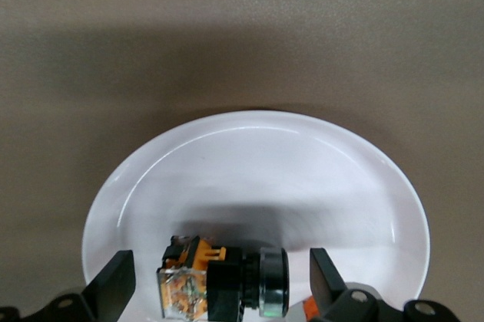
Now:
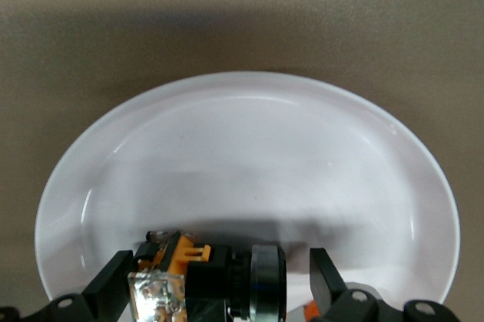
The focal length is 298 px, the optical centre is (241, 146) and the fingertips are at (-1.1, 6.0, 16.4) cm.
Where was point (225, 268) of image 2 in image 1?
[239, 266]
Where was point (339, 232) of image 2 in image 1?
[331, 232]
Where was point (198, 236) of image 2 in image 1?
[214, 240]
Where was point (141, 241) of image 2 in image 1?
[168, 243]
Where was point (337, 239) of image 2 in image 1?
[330, 237]
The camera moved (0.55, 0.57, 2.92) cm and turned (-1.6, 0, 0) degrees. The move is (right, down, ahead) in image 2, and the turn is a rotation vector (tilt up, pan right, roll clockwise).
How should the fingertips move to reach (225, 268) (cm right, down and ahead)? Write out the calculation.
In image 1: (239, 266)
Lens distortion: small
Corrected for the turn = (239, 266) rotated by (1.6, 0, 0) degrees = (239, 256)
Disparity in x = 239 - 225 = 14 px
Pixels from centre = 239 - 241 = -2 px
Depth = (focal length × move right - pixels from centre × move ahead) / disparity = (298 × 0.55 - (-2) × 2.92) / 14 = (163.9 - (-5.84)) / 14 = 169.74 / 14 = 12.1 cm
Right of the camera = (x - centre x) × depth / focal length = (225 - 241) × 12.1 / 298 = -0.6 cm
Down from the camera = (y - centre y) × depth / focal length = (268 - 146) × 12.1 / 298 = 5.0 cm
From the fingertips = (right, down, depth) - fingertips = (-0.6, 5.0, 12.1) - (-1.1, 6.0, 16.4) = (0.5, -1.0, -4.3) cm
Between the fingers? maybe
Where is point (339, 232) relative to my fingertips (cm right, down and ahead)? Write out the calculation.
In image 1: (331, 232)
Lens distortion: small
Corrected for the turn = (331, 232) rotated by (1.6, 0, 0) degrees = (330, 223)
Disparity in x = 330 - 339 = -9 px, too small to triangulate
Estimated depth ≈ 14.5 cm
Right of the camera = (x - centre x) × depth / focal length = (339 - 241) × 14.5 / 298 = 4.8 cm
Down from the camera = (y - centre y) × depth / focal length = (232 - 146) × 14.5 / 298 = 4.2 cm
From the fingertips = (right, down, depth) - fingertips = (4.8, 4.2, 14.5) - (-1.1, 6.0, 16.4) = (5.9, -1.8, -1.9) cm
Between the fingers? no
